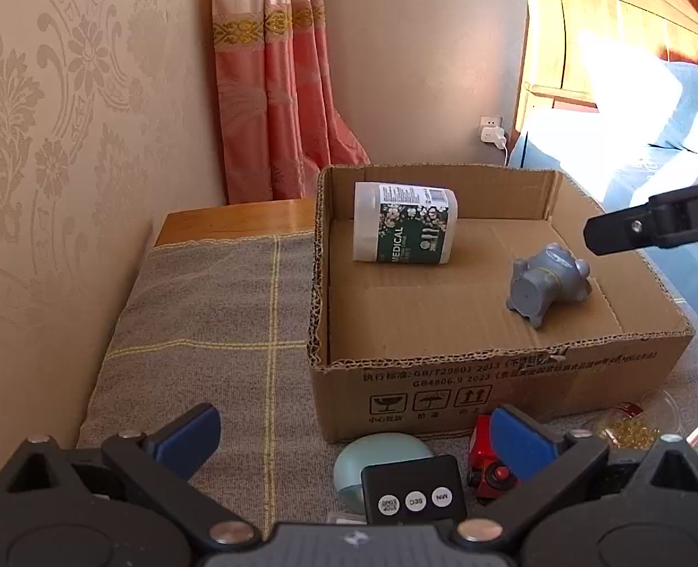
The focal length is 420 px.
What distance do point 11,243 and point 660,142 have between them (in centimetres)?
157.0

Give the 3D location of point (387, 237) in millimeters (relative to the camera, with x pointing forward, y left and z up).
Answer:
(341, -31, 37)

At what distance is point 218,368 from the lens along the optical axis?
11.35 inches

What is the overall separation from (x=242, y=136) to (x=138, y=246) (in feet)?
1.592

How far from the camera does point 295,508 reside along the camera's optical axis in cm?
21.7

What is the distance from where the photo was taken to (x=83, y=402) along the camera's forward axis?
0.272 metres

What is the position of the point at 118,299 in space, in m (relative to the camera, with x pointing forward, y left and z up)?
(0.362, 0.221, -0.013)

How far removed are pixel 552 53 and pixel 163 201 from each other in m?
1.252

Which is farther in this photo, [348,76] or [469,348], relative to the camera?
[348,76]

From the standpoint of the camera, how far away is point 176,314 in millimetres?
330

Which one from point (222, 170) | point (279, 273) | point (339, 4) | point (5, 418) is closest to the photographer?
point (5, 418)

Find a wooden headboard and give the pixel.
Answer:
(638,41)

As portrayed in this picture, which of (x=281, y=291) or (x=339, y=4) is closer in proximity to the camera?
(x=281, y=291)

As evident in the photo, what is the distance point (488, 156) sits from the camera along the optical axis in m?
1.524

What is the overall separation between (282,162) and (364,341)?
687 millimetres

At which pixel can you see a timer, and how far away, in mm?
(411,489), 196 mm

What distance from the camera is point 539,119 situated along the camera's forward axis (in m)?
1.188

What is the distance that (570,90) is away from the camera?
1169mm

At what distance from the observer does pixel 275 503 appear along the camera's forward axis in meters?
0.219

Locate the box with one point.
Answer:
(502, 381)
